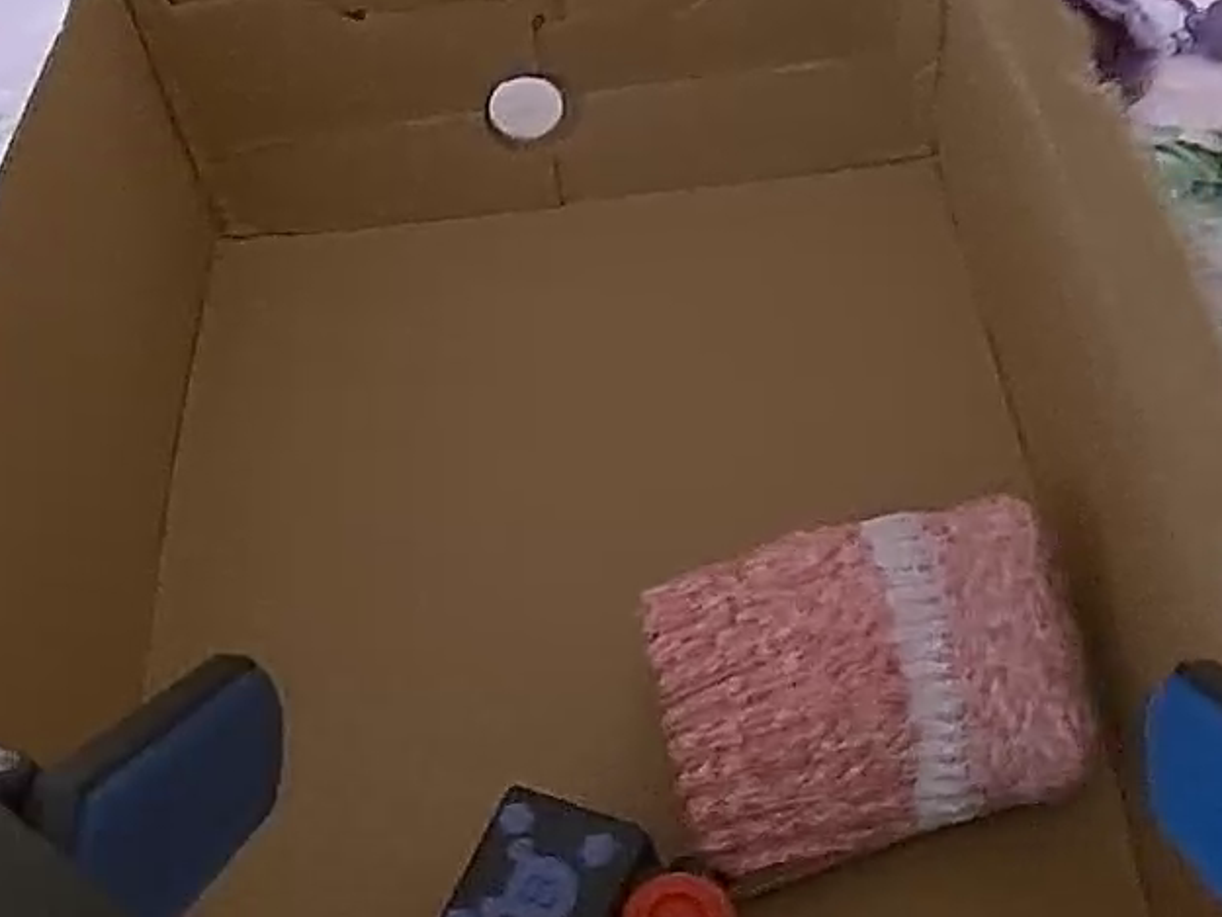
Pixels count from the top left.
**Question:** After the wrist spins the camera 360 degrees about its viewing axis, where does the open cardboard box located at 1048,114 appear, left or right?
**Answer:** Right.

**Question:** When the open cardboard box located at 1048,114 is dragged toward the photo's centre, which side of it trails, right or left?
**Answer:** Right.

